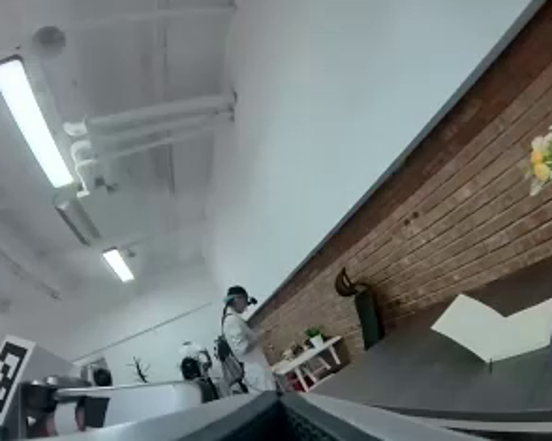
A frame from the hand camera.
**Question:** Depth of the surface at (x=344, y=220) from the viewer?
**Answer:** 162.9 centimeters, roughly.

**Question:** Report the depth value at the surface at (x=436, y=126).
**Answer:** I'd estimate 107.7 centimeters.

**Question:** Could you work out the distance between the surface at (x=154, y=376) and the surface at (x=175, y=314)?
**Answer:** They're about 116.8 centimeters apart.

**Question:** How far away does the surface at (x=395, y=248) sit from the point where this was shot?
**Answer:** I'd say 147.5 centimeters.

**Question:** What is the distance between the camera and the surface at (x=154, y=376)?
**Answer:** 429.7 centimeters.

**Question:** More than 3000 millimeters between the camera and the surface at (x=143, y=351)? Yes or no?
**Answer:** yes

